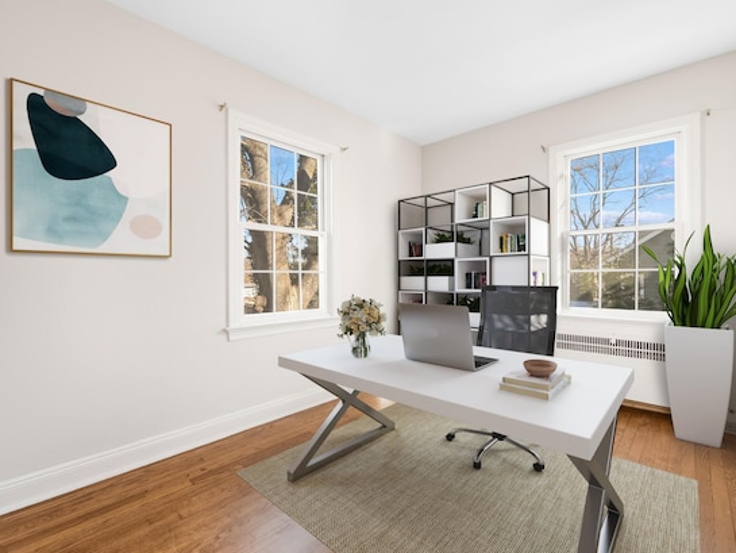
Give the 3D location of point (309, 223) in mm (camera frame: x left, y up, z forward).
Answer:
(526, 480, 3458)

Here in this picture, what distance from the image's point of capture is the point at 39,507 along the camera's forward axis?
1.96m

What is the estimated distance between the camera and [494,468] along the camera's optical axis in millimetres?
2160

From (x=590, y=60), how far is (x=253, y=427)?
12.3 feet

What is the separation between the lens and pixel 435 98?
338 cm

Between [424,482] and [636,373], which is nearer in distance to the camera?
[424,482]

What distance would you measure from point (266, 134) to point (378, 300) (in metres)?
1.94

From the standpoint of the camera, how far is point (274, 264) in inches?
126

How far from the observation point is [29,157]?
202 cm

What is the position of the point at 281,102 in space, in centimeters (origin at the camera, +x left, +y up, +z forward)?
(71, 143, 313)

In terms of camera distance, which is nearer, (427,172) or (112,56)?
(112,56)

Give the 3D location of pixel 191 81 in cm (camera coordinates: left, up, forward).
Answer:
(120, 132, 262)

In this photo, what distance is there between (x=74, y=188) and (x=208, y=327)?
3.71 ft

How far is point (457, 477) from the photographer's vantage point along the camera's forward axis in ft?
6.82

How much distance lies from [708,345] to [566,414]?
1999 millimetres

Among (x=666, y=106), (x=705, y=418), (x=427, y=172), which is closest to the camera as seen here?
(x=705, y=418)

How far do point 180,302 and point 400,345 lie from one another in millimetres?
1506

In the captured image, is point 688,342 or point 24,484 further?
point 688,342

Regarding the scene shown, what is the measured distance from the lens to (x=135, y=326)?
2371mm

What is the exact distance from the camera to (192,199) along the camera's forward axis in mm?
2617

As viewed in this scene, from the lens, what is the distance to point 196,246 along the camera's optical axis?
264cm

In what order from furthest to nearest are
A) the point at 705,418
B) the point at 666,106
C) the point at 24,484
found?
the point at 666,106
the point at 705,418
the point at 24,484

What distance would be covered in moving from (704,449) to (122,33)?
4.48 m
